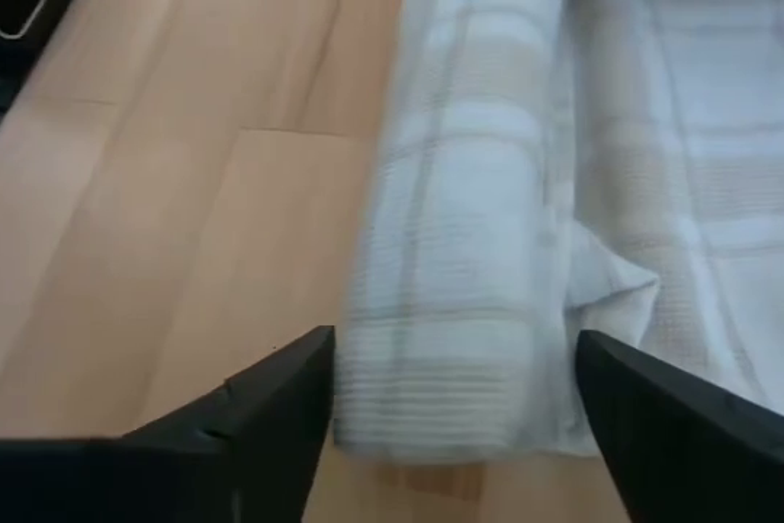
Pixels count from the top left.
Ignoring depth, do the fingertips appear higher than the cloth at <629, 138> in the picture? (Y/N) N.
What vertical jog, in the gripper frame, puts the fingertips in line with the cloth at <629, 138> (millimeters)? Up 41 mm.
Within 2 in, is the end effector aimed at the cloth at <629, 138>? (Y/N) N.
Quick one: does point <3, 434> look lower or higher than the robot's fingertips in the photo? Lower.
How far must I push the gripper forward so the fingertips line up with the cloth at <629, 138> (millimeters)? 54 mm.
